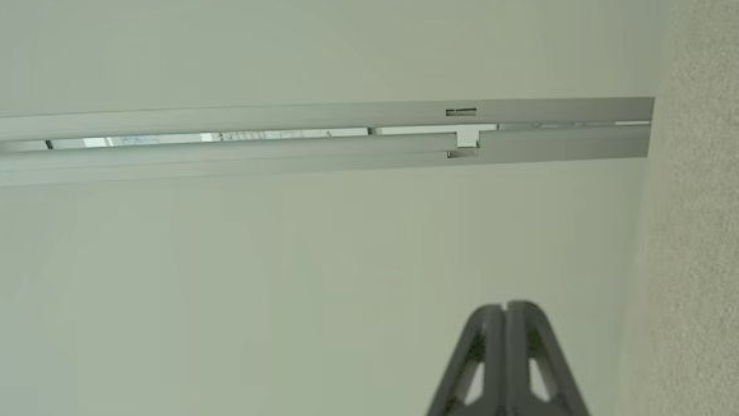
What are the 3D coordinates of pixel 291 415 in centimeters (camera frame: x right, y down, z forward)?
(-10.7, 28.8, 87.7)

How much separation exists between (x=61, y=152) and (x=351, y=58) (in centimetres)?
32.4

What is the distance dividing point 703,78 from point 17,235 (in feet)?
2.463

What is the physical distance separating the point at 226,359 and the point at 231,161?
0.871ft

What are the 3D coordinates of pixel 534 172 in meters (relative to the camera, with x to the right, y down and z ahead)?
(0.192, -0.041, 0.718)

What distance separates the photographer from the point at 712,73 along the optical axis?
29.1cm

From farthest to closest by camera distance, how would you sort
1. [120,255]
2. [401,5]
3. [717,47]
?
[120,255]
[401,5]
[717,47]

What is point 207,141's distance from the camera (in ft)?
2.395

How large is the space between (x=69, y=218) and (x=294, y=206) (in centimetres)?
25.2

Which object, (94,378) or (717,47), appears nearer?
(717,47)

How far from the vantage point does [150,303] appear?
804mm

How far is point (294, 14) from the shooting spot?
667mm

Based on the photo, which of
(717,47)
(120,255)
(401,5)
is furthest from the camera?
(120,255)

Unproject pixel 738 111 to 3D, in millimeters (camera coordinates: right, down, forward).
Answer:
(165, -45, 263)

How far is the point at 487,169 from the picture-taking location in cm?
72.4

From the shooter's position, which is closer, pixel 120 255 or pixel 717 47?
pixel 717 47

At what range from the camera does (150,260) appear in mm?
789

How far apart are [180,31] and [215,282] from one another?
0.939 feet

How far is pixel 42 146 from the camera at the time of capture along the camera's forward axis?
0.738 metres

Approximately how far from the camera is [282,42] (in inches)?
26.72

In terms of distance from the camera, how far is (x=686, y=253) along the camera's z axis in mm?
322

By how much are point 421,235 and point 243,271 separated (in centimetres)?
21.8
